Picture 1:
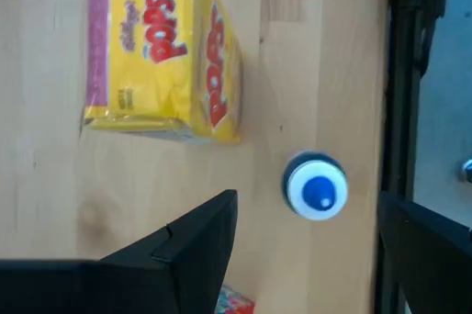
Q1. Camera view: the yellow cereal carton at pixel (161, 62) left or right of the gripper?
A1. left

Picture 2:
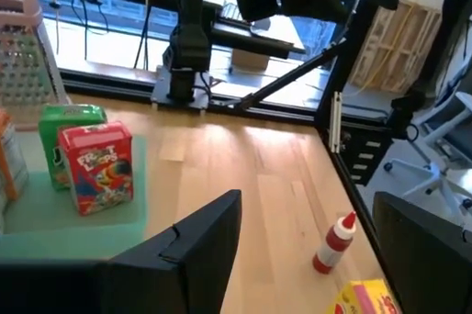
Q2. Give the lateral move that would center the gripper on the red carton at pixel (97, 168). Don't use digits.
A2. left twenty-five centimetres

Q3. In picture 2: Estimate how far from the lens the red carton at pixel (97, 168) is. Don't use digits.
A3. thirty-eight centimetres

